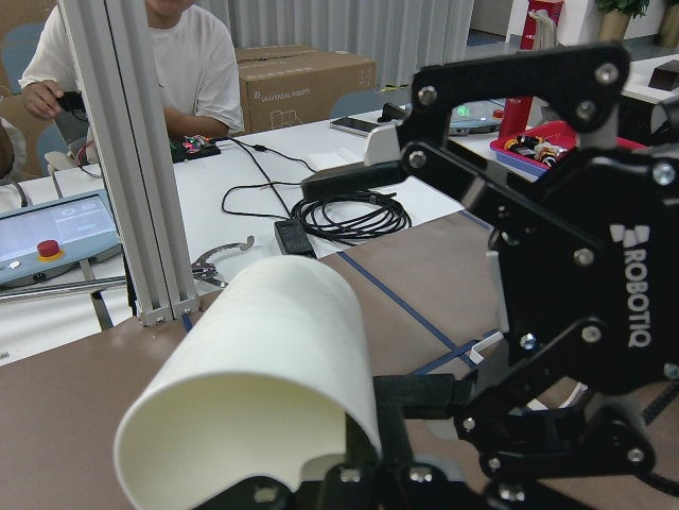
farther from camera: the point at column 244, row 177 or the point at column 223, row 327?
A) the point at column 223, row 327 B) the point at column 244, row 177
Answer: B
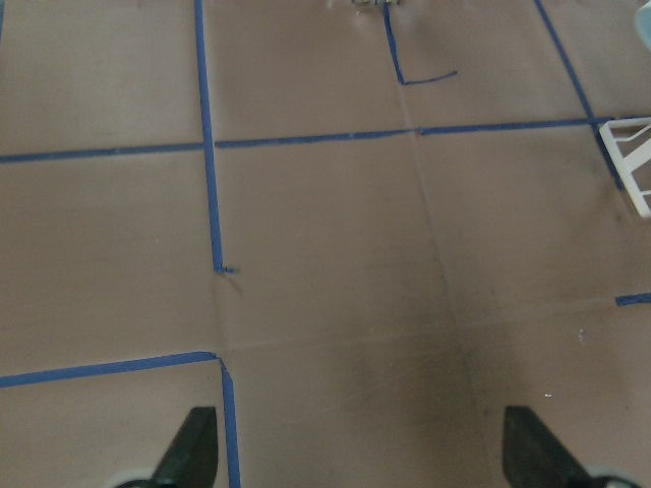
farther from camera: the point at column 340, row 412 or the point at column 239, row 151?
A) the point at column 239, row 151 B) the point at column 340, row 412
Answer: A
